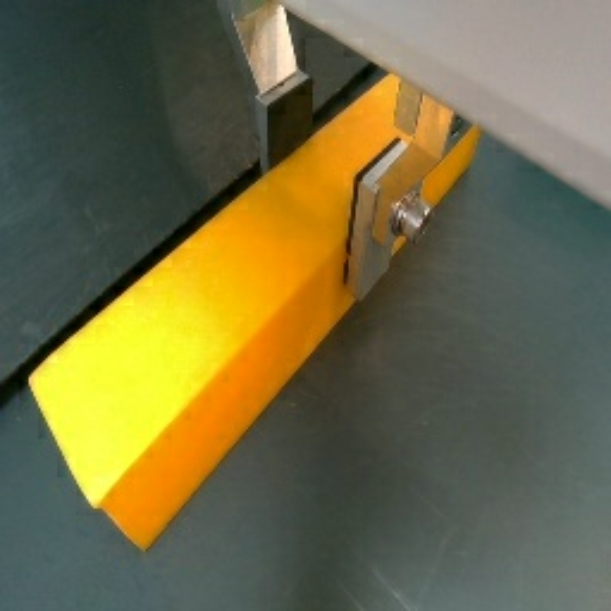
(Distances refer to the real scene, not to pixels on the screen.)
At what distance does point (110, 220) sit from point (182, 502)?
93 millimetres

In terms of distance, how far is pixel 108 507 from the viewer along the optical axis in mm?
87

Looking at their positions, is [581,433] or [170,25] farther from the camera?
[170,25]

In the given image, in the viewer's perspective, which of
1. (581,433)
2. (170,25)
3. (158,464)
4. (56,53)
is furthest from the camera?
(170,25)

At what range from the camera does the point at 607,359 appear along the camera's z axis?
0.453 feet

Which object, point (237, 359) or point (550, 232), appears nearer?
point (237, 359)

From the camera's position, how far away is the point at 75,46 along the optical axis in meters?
0.149

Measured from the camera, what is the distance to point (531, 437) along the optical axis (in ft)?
0.409

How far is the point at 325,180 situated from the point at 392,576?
9.8 centimetres

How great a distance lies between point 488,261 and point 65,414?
163 mm

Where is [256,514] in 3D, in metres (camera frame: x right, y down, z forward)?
(-0.013, 0.049, 0.117)

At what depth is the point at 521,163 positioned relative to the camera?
19.7 centimetres

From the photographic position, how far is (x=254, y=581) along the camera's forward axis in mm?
108

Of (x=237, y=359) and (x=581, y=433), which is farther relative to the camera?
(x=581, y=433)

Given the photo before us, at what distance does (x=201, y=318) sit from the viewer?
10.5 cm

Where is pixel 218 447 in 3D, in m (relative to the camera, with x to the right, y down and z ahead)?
(-0.025, 0.033, 0.119)

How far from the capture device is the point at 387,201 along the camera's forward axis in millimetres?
106

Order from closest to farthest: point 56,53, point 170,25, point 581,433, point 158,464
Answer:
point 158,464, point 581,433, point 56,53, point 170,25

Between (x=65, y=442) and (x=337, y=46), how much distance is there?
21.6 centimetres

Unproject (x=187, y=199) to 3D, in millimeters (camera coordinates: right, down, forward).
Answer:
(-51, -38, 173)

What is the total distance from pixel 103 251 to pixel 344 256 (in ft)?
0.327

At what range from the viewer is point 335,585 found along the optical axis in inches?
4.19

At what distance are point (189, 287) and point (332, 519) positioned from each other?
0.225 ft
